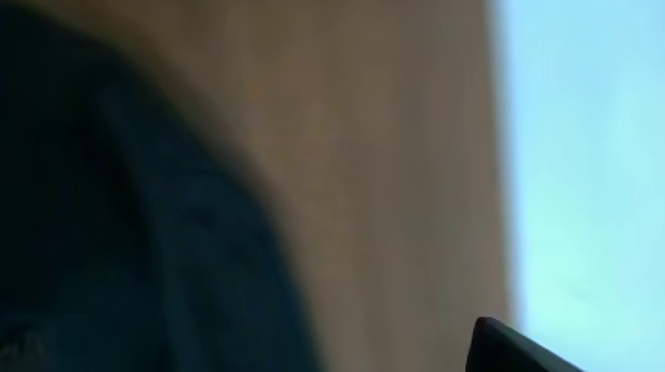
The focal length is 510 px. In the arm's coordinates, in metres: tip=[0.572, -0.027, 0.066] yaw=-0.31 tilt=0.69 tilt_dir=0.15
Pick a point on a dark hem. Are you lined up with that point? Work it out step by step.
Dark hem: at (73, 200)
Going straight down, the gripper lands at: (114, 247)
Error right in the image ~ -0.011 m
Error up in the image ~ 0.015 m
Image right, in the arm's axes = (cos(yaw), sin(yaw)) = (cos(-0.31), sin(-0.31)) = (0.952, -0.305)
Image up, in the arm's axes = (-sin(yaw), cos(yaw)) = (0.305, 0.952)
Move = error right * image right + error up * image up = -0.011 * (0.952, -0.305) + 0.015 * (0.305, 0.952) = (-0.006, 0.018) m
New position = tip + move = (0.572, -0.027) + (-0.006, 0.018) = (0.566, -0.009) m
Length of the move = sqrt((-0.006)**2 + 0.018**2) = 0.019 m
Lined up (within 0.02 m)? 0.019 < 0.02, so yes
